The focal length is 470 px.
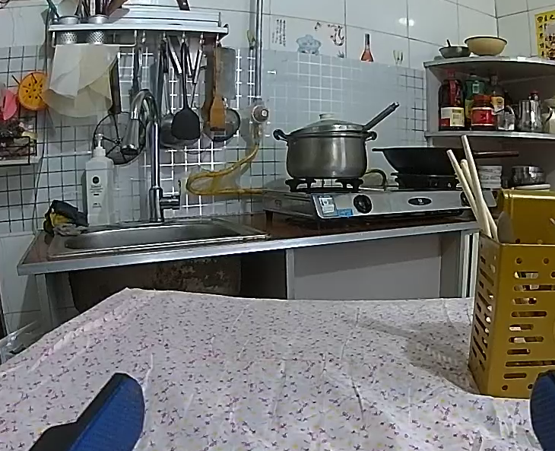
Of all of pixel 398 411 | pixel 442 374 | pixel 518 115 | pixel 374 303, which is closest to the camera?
pixel 398 411

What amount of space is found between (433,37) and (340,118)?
0.686m

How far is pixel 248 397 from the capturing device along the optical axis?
0.367 meters

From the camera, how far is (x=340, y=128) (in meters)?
1.368

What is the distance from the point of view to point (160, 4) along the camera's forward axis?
149.9 centimetres

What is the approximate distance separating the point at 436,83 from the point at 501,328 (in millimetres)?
1941

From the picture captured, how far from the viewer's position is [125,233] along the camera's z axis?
50.89 inches

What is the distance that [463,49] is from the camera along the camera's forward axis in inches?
74.31

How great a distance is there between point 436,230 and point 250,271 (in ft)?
1.804

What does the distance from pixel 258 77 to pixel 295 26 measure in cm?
27.8

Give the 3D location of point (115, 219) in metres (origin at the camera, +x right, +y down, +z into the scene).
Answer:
(-0.533, -0.023, 1.488)

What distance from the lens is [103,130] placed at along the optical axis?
4.730 feet

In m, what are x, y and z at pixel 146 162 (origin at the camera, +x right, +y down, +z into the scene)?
(-0.432, -0.207, 1.496)

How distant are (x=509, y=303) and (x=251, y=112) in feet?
4.668

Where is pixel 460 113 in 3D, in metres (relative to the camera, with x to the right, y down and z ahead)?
(0.804, -0.508, 1.948)

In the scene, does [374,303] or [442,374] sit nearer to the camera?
[442,374]

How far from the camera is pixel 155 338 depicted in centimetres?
48.3

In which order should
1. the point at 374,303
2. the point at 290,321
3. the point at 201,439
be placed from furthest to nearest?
the point at 374,303 > the point at 290,321 > the point at 201,439

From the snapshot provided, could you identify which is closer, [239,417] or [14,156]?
[239,417]

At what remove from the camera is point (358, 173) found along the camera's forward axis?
1.422 metres

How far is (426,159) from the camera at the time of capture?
5.079ft

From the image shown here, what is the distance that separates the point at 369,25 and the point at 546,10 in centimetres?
95.3

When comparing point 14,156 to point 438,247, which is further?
point 438,247
